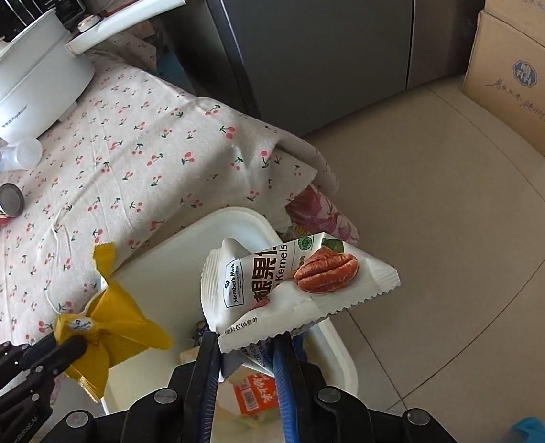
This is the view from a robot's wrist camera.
> Which of these is closer to the viewer: the spot at (155, 84) or the spot at (248, 346)?
The spot at (248, 346).
> Which of these is closer to the viewer: the spot at (43, 160) or the spot at (213, 285)?
The spot at (213, 285).
> Which of these is closer to the viewer: the spot at (21, 218) or the spot at (79, 248)?
The spot at (79, 248).
> More than 4.7 inches between the camera and the spot at (305, 394)? Answer yes or no.
No.
> The spot at (43, 160) from the spot at (248, 346), distance, in inches? No need to be exact. Write numbers in words.
Seventeen inches.
> What's the as-the-crow-flies distance from the spot at (305, 394) to the spot at (79, 248), in inches? No need to be exact. Write numbers in words.
Ten inches.
> Kindly provide the distance between the spot at (21, 218) and the spot at (213, 285). (Unit: inches) No need to be exact. Write numbers in words.
Fourteen inches.
